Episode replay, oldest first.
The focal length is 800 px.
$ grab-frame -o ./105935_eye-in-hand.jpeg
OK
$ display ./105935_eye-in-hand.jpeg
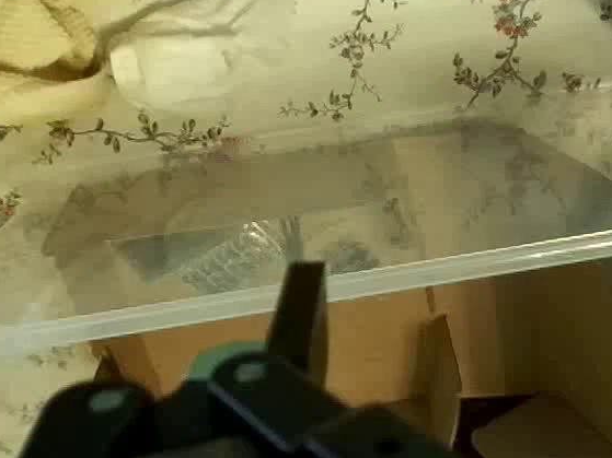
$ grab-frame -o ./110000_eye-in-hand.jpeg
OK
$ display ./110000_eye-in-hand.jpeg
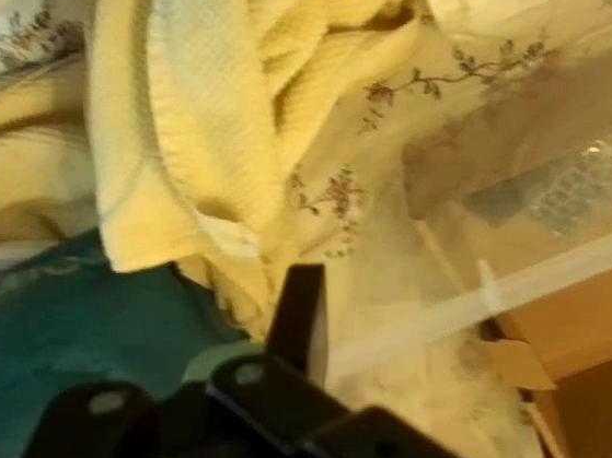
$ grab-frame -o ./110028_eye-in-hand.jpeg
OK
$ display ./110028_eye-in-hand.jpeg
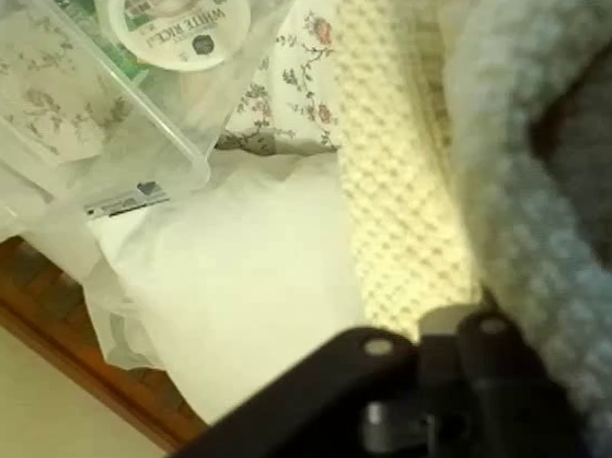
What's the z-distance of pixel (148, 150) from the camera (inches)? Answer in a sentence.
The distance from the camera to pixel (148, 150) is 34.4 in.
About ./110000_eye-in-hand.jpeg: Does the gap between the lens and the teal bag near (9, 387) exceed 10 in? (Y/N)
Y.
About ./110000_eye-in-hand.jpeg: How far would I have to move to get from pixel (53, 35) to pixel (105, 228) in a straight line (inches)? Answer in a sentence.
From pixel (53, 35) to pixel (105, 228) it is 6.7 in.
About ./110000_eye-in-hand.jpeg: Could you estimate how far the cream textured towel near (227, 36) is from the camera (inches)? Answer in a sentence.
From the lens, the cream textured towel near (227, 36) is about 15.3 in away.
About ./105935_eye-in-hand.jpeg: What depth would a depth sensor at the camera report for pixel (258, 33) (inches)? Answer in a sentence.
Relative to the camera, pixel (258, 33) sits at a depth of 22.1 in.
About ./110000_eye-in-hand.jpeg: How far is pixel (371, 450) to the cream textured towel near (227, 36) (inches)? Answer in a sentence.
Pixel (371, 450) and the cream textured towel near (227, 36) sit about 12.7 in from each other.
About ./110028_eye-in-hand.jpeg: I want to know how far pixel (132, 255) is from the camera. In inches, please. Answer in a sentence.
From the lens, pixel (132, 255) is about 40.9 in away.
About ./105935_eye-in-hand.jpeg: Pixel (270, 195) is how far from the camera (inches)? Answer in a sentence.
In camera coordinates, pixel (270, 195) has a depth of 20.3 in.
